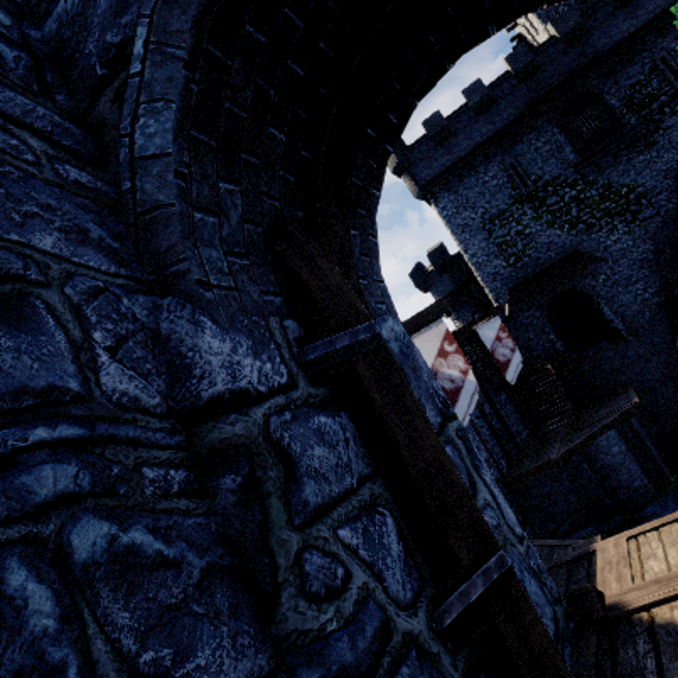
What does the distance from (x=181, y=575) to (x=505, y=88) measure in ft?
117

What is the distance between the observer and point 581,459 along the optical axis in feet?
73.3

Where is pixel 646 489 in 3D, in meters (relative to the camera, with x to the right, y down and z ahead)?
(12.41, 6.02, 22.25)

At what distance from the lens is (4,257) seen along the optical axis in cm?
168

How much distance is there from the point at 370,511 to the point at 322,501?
31cm

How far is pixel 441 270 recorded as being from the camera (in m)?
38.5

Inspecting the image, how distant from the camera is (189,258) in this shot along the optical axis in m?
2.07

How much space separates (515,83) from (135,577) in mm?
35757

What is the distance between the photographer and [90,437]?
1612 mm

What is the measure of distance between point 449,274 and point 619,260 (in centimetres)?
1161

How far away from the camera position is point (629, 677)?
2774 mm

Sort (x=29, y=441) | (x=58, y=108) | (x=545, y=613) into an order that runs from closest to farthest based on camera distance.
(x=29, y=441) → (x=58, y=108) → (x=545, y=613)

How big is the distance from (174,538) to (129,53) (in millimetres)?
1971

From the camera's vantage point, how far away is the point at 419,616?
2.12 m

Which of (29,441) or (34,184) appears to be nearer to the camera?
(29,441)

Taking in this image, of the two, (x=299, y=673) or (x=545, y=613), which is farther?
(x=545, y=613)

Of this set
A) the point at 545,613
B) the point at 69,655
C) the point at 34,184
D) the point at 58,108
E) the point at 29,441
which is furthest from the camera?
the point at 545,613

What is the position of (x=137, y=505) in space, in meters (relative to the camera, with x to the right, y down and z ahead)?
(-0.59, 0.48, 1.63)

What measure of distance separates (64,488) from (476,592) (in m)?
1.68

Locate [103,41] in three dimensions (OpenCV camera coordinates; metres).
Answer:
(-1.04, -1.32, 2.29)

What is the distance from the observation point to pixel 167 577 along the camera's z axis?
1589 mm

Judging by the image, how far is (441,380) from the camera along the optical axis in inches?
579
